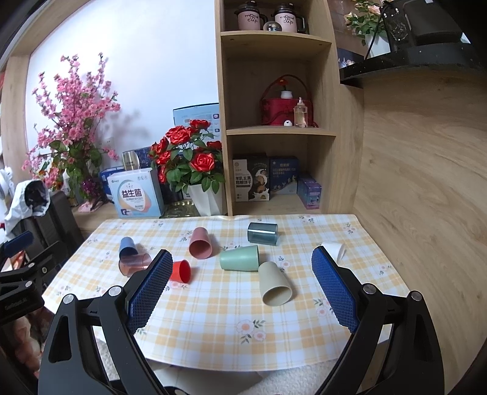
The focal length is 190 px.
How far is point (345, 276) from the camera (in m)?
0.077
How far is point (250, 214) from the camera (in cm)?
85.5
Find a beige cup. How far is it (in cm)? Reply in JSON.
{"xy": [274, 295], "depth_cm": 41.4}
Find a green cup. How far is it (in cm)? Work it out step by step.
Position in the image: (244, 258)
Opposite edges: (219, 260), (258, 258)
Size in pixels = √((258 − 219)² + (260 − 258)²) = 39 px
True size ≈ 10.6 cm
Depth = focal length × true size / size in pixels = 190 × 10.6 / 39 = 51.6 cm
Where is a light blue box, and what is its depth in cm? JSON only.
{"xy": [136, 190], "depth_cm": 81.5}
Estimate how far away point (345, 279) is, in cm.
7.5
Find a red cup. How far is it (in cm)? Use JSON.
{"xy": [181, 269], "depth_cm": 47.7}
